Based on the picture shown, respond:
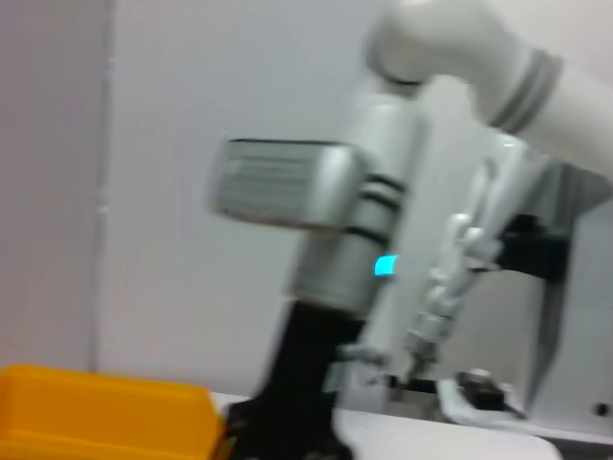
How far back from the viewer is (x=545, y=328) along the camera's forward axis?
2070mm

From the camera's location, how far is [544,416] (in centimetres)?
210.0

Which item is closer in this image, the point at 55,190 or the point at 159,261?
the point at 55,190

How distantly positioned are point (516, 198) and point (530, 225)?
0.273 meters

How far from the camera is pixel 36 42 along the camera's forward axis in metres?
0.680

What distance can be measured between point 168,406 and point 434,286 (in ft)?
5.314

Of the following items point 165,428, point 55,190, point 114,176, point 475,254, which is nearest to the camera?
point 165,428

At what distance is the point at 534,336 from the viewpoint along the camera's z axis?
208.7 centimetres

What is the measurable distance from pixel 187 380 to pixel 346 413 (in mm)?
223

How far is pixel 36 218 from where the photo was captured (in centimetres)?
71.3

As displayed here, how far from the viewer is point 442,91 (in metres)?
2.637

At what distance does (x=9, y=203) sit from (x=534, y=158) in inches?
59.53

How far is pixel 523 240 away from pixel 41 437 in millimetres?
1707

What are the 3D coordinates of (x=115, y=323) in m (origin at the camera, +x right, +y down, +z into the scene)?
(-0.259, 0.128, 0.890)

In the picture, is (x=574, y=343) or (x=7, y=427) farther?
(x=574, y=343)

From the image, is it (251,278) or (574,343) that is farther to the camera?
(574,343)

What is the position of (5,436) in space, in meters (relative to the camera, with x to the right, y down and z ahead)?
(-0.260, 0.179, 0.568)

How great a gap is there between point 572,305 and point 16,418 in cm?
181.0

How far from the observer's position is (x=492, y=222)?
1.886 metres

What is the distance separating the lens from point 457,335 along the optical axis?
2.789 m

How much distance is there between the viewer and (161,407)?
55.8 centimetres

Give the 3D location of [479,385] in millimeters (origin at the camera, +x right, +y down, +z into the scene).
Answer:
(559, 502, 2151)

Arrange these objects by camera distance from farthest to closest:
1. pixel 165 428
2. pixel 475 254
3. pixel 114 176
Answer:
pixel 475 254
pixel 114 176
pixel 165 428
